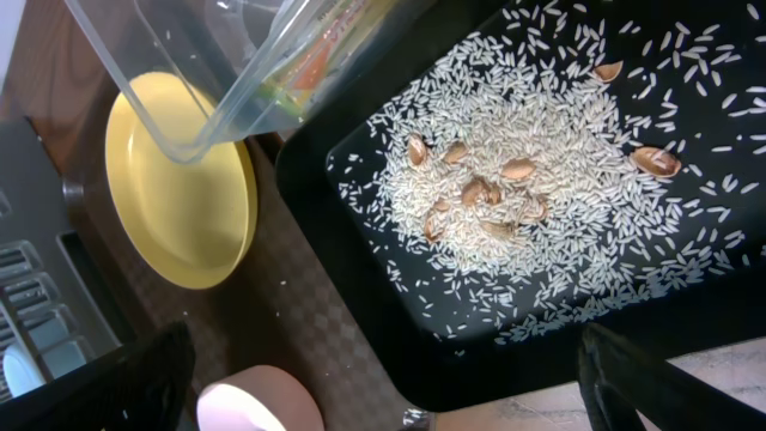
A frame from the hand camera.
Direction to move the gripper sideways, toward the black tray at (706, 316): right.
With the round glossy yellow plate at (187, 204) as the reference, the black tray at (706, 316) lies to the right in the picture.
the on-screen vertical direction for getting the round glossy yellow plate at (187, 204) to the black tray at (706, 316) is down
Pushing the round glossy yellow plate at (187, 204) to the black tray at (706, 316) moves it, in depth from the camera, closer
